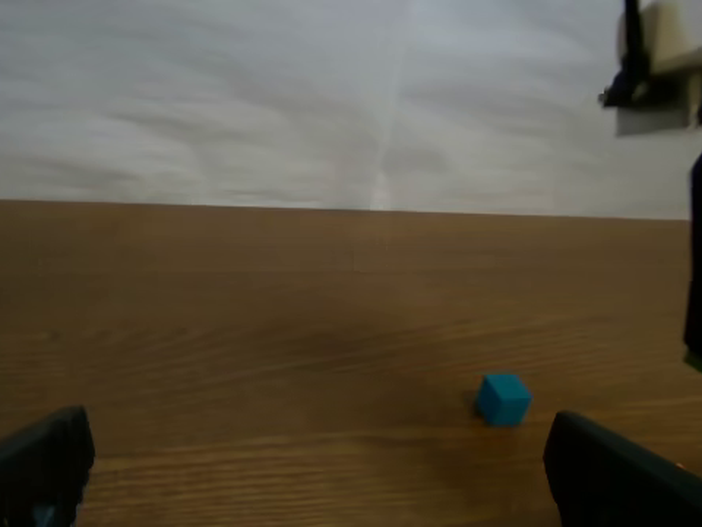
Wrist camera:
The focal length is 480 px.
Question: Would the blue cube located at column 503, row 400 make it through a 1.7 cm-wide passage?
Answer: No.

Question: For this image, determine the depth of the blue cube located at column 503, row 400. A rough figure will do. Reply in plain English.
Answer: In camera coordinates, the blue cube located at column 503, row 400 has a depth of 34 cm.

